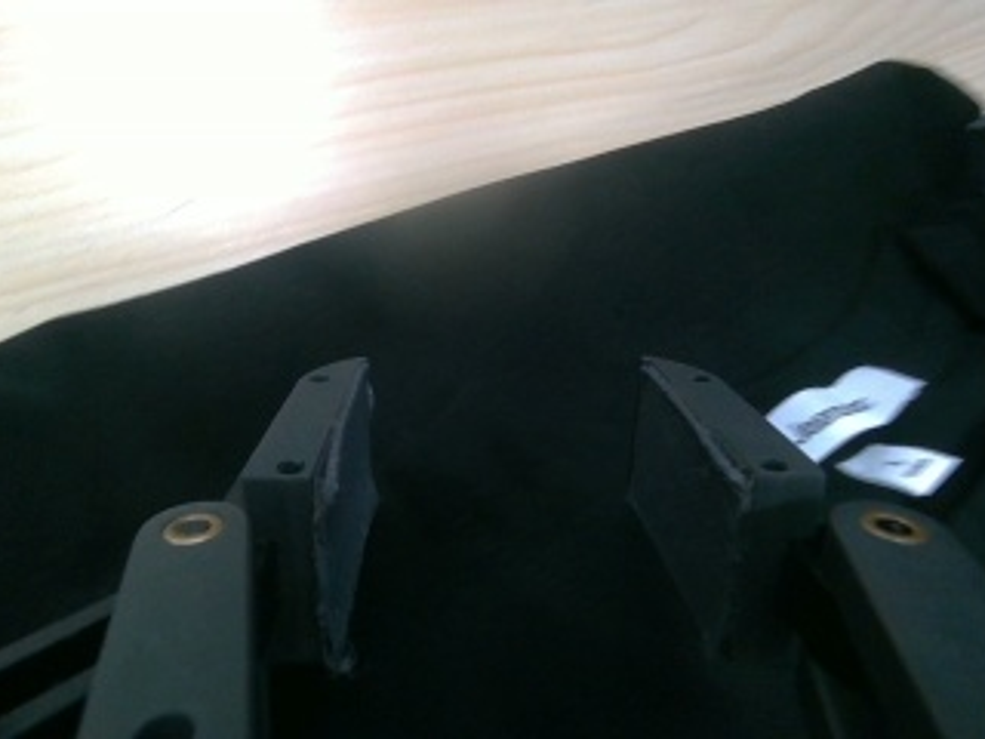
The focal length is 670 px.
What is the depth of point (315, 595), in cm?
7.4
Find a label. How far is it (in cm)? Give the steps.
Location: (823, 417)
Endpoints: (835, 382), (861, 431)
Size in the image = √((861 - 835)² + (431 - 382)²) = 55 px
Physical size ≈ 1.4 cm
Distance from the camera = focal length × physical size / size in the image = 670 × 1.4 / 55 = 17.1 cm
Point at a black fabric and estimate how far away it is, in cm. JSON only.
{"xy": [764, 247], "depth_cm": 19.3}
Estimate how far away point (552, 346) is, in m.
0.157
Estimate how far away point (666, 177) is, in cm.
19.8
